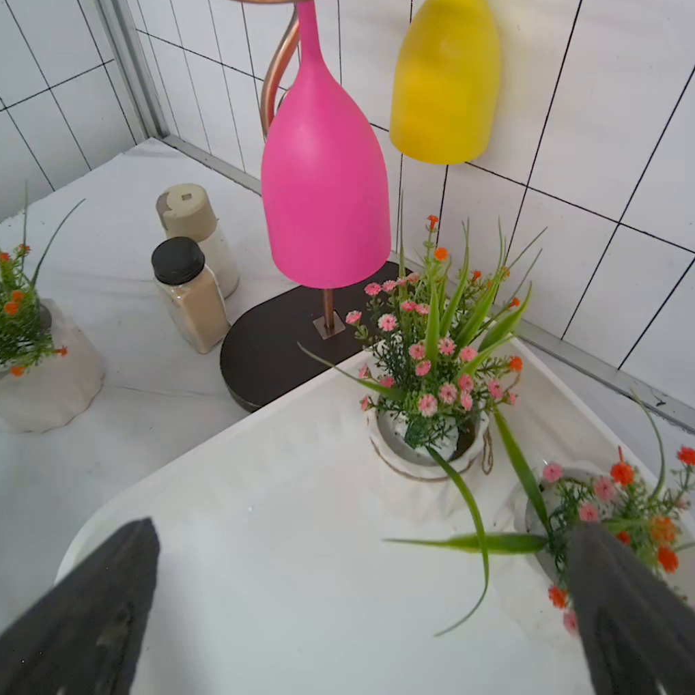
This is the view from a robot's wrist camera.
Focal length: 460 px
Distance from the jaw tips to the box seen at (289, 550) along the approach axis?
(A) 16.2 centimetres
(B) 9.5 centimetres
A
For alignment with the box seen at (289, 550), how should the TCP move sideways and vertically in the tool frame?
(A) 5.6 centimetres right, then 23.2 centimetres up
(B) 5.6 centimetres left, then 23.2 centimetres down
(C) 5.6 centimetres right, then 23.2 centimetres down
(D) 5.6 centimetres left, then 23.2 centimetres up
B
